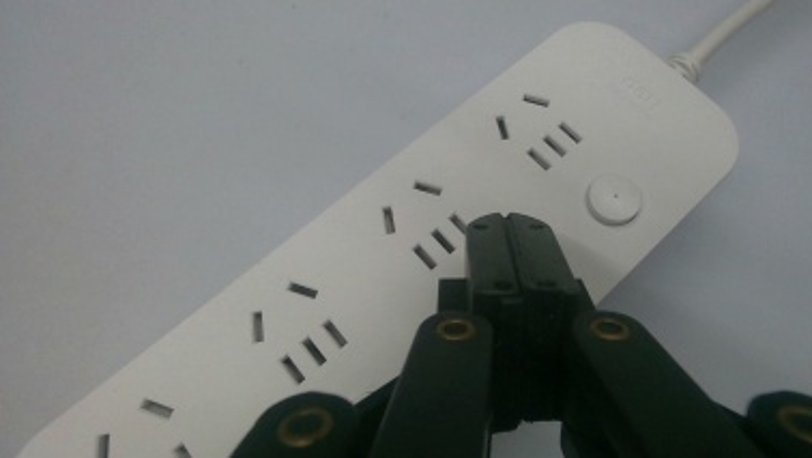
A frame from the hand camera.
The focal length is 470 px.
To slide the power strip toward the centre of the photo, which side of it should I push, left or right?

Right.

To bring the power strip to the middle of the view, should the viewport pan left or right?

Right.

